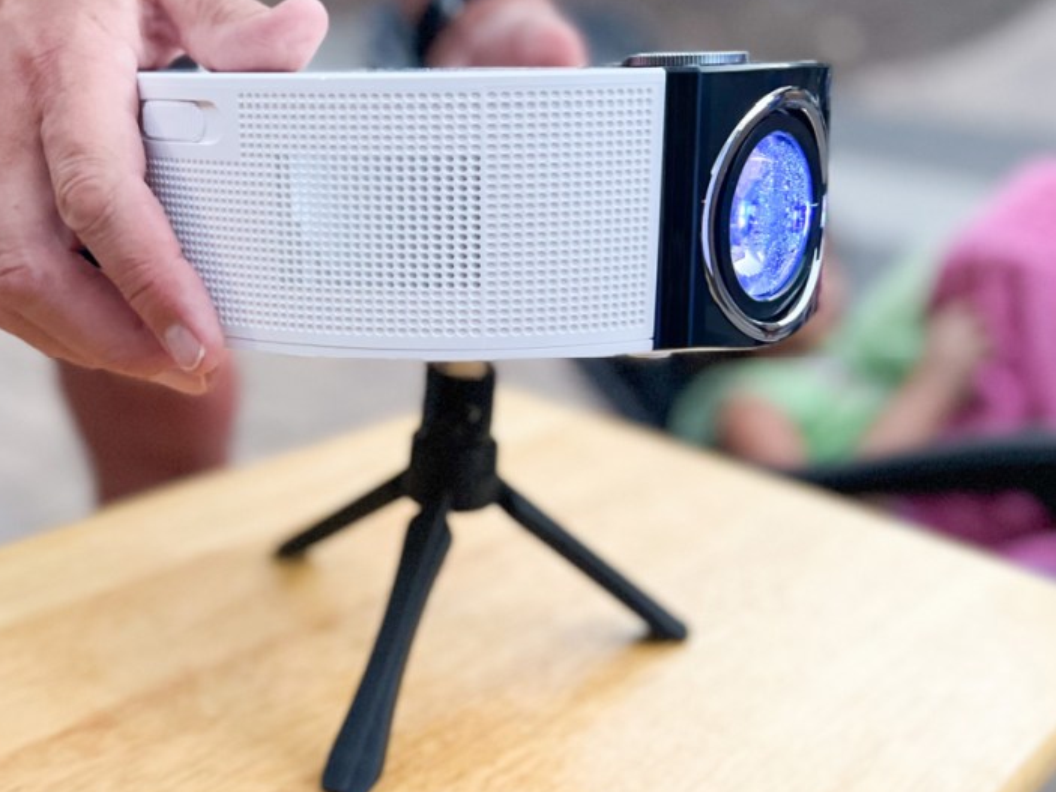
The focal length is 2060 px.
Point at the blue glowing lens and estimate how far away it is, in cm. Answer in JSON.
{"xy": [771, 217], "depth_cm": 59.3}
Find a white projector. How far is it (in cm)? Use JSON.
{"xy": [499, 206], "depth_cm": 55.6}
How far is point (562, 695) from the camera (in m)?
0.692
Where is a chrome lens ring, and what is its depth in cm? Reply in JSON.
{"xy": [726, 188], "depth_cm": 57.1}
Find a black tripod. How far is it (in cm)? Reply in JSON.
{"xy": [428, 538], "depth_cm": 65.3}
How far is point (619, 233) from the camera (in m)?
0.568
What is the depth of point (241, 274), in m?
0.580
